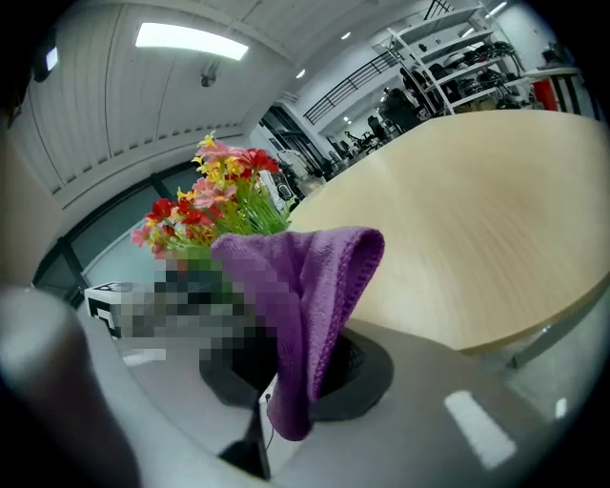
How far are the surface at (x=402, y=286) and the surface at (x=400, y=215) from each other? 0.123 metres
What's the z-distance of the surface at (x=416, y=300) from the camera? 0.094 metres
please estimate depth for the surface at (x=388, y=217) 0.208 metres
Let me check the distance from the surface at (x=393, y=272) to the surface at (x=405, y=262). 0.016 metres
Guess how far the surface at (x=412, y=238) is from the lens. 0.143 metres
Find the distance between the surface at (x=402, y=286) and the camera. 0.113 metres
